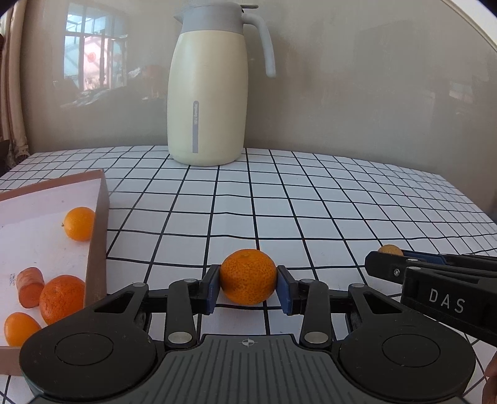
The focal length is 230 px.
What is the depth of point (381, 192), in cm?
34.6
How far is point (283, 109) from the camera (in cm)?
44.0
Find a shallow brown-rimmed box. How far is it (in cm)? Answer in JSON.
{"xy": [95, 278], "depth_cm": 12.9}
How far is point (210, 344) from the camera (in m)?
0.058
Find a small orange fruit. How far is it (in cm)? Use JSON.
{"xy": [247, 274], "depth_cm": 13.2}
